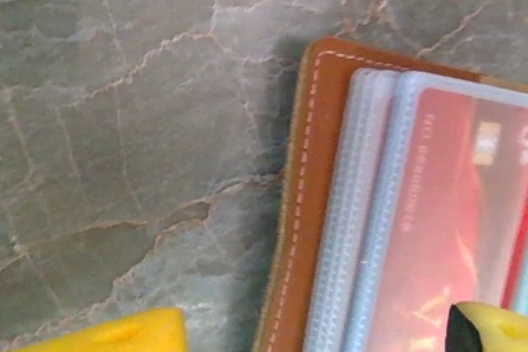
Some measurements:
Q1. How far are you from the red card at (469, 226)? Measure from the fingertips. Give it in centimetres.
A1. around 6cm

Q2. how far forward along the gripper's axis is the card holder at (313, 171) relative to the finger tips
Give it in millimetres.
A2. around 35mm

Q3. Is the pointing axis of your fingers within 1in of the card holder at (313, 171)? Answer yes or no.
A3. yes

